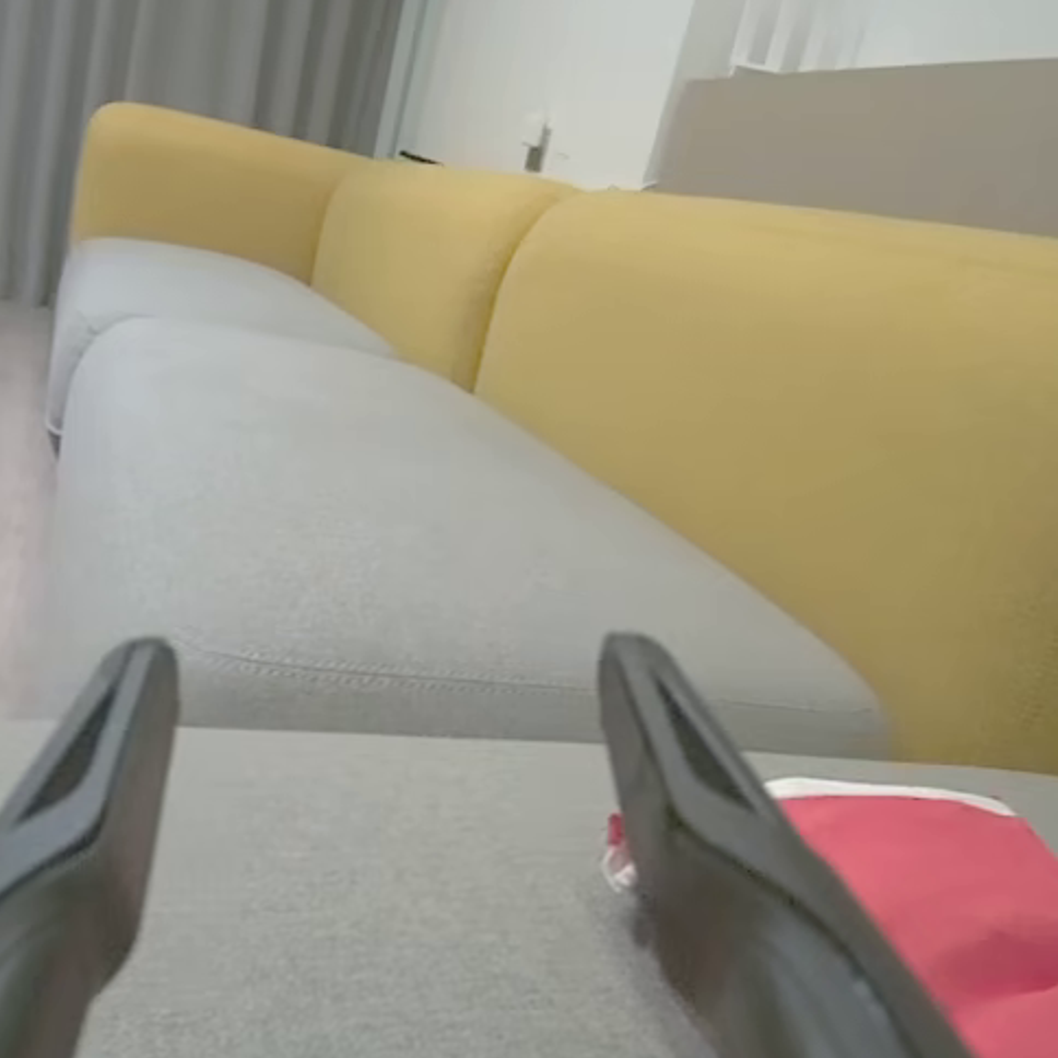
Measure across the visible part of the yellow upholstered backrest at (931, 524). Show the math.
Physical size ≈ 41.1 cm
Edges: (893, 721), (989, 232)
Apparent size = √((989 - 893)² + (721 - 232)²) = 498 px
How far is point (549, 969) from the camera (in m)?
0.316
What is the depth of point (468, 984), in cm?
30.3
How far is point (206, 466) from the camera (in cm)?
84.4
